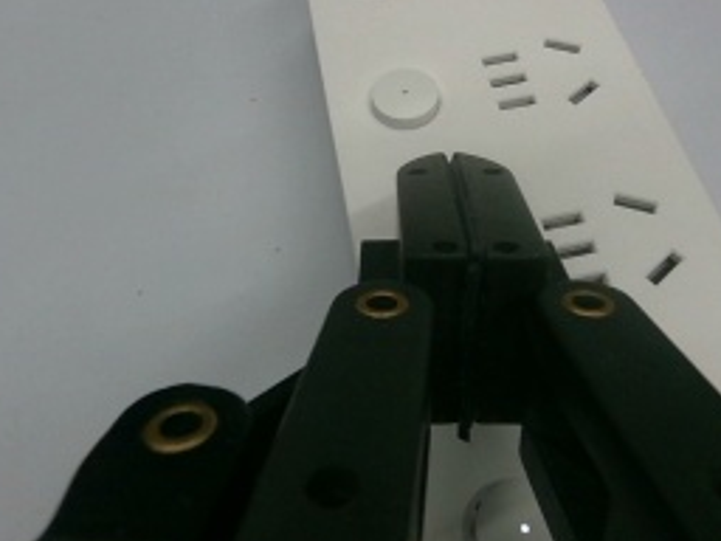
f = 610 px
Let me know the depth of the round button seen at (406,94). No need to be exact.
0.13 metres
